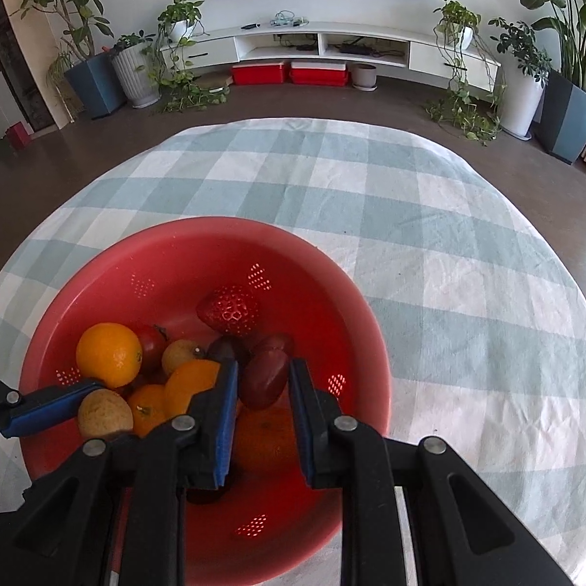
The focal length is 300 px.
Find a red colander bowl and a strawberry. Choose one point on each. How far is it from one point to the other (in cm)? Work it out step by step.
Red colander bowl: at (154, 276), depth ≈ 18.4 cm
Strawberry: at (229, 308), depth ≈ 16.4 cm
Offset across the image ≈ 5.6 cm
Depth offset = 18.4 − 16.4 = 2.0 cm
Total distance = √(offset across the image² + depth offset²) = √(5.6² + 2.0²) = 5.9 cm
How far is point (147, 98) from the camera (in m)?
1.691
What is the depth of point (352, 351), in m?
0.124
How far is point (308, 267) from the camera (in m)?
0.147
